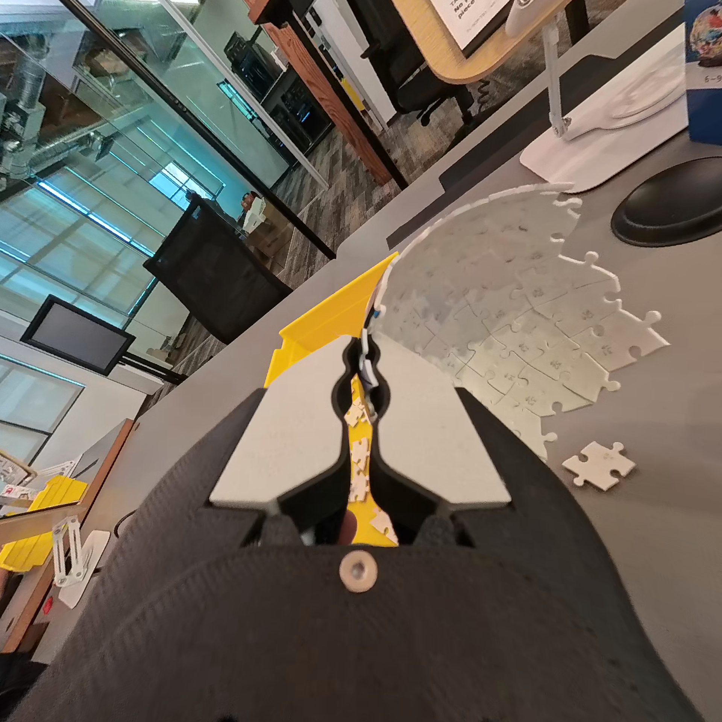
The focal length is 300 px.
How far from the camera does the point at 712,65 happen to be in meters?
0.229

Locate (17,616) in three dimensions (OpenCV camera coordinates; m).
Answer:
(-1.047, 0.779, 0.922)

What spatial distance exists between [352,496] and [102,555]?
2.984 feet

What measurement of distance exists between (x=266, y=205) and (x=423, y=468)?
442.3 centimetres

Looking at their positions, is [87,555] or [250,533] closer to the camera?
[250,533]

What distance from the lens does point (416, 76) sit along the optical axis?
1.575 m

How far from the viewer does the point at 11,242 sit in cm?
400.2

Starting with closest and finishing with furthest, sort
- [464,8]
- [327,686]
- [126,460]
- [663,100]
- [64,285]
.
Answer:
[327,686] < [464,8] < [663,100] < [126,460] < [64,285]

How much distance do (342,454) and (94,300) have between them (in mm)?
6105

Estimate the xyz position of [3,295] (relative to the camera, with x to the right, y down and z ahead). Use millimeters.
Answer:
(-4386, -810, 3717)

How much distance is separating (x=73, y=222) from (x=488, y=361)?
663.8 cm

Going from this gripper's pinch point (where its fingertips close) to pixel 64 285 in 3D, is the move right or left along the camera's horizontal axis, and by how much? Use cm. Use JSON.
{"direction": "left", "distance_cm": 423.8}

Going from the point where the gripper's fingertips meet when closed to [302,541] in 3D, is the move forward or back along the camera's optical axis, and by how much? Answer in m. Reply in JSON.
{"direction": "back", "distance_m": 0.087}

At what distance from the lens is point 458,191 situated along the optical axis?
50.9 centimetres

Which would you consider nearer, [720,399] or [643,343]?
[643,343]

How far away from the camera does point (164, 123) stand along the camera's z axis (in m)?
4.887

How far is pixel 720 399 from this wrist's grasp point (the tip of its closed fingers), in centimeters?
23.0

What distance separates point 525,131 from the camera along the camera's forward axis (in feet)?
1.533

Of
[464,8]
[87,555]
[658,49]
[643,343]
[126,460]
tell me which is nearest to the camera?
[643,343]

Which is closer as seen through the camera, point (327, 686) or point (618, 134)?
point (327, 686)

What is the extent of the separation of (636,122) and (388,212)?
408 millimetres

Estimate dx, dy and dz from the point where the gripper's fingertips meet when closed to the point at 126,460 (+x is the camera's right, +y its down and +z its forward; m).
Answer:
(-0.856, 0.374, 0.965)

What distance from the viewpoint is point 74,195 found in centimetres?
456.1

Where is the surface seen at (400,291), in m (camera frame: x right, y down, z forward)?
(0.018, -0.032, 0.141)

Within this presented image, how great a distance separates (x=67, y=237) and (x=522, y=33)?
635.1 centimetres

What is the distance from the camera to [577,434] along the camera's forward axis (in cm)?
22.8

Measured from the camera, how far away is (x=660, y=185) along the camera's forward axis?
268 mm
